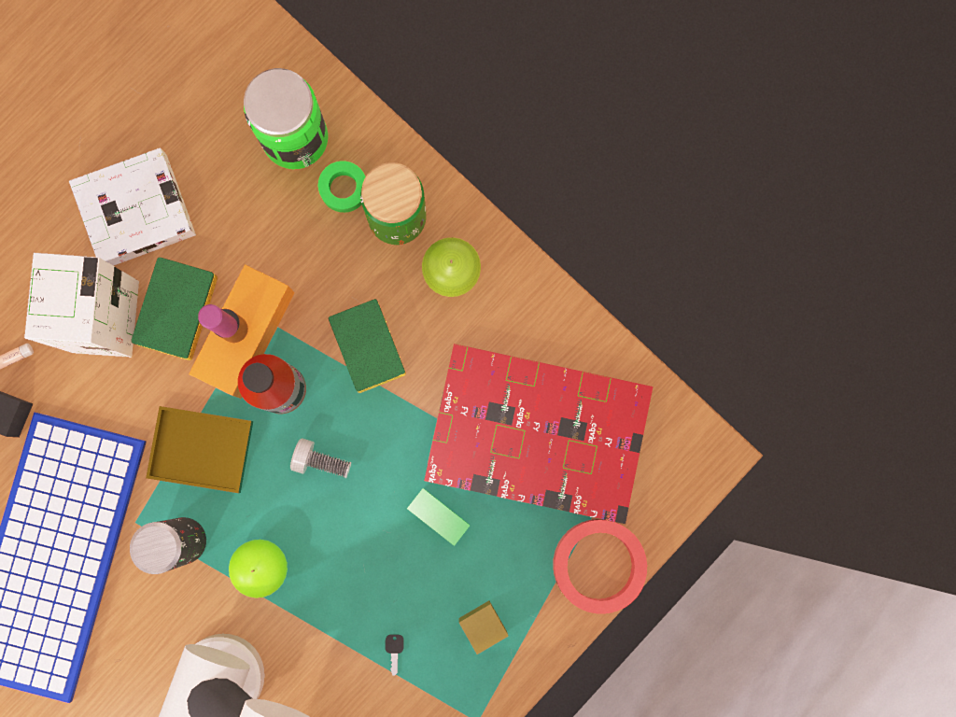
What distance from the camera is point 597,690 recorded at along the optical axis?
2.210 meters

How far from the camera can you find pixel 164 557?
47.94 inches

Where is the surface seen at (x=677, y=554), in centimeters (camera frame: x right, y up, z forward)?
(37.6, -36.9, 224.0)

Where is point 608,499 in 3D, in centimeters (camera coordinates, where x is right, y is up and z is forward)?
(14.8, -15.9, 134.8)

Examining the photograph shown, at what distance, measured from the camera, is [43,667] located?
1.320m

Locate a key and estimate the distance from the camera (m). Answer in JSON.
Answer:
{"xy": [394, 650], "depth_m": 1.342}

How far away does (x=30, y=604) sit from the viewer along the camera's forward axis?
1.326 m

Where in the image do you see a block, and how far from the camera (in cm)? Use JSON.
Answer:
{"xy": [261, 320], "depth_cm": 132.1}

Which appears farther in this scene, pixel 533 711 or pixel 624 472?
pixel 533 711

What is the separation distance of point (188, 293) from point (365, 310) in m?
0.203

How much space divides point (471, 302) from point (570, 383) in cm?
15.0

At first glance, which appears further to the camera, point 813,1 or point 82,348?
point 813,1

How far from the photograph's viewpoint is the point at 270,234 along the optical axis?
138.8 cm

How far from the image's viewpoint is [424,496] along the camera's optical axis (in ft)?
4.418

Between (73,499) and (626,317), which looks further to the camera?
(626,317)

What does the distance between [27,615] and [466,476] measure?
513 millimetres

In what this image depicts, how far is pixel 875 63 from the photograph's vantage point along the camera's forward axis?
2338 mm

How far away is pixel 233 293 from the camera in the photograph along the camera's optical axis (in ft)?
4.340

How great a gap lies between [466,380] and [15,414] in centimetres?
50.4
